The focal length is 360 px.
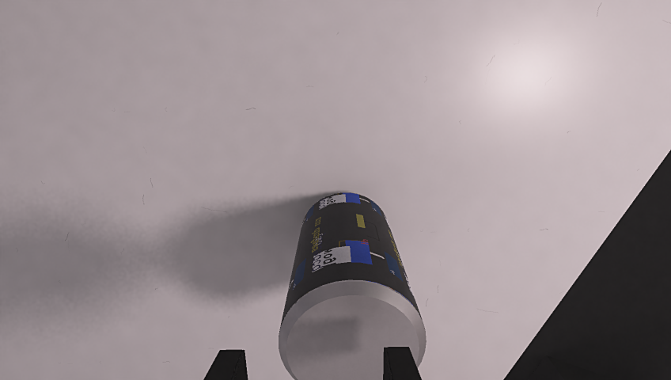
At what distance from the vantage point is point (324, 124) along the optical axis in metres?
0.245

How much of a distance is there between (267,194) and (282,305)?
0.316ft

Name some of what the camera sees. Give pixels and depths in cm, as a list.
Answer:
- can (347, 294): 14.6 cm

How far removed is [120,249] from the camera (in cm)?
27.5

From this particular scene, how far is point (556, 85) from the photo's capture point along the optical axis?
0.237 metres

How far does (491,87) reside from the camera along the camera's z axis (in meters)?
0.237

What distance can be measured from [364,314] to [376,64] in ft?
0.521

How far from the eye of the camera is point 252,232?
0.271m

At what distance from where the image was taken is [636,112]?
243 millimetres

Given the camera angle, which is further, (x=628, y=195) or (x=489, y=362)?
(x=489, y=362)

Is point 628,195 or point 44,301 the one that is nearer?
point 628,195

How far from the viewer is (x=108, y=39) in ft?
0.746

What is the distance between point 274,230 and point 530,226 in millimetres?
194

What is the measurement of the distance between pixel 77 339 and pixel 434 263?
306mm

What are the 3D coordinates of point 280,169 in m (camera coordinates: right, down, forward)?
(-0.039, -0.015, 0.255)

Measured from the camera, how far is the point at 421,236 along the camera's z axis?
0.893 feet

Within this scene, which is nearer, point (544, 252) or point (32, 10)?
point (32, 10)

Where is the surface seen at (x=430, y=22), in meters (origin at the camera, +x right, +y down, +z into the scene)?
(0.060, -0.106, 0.225)
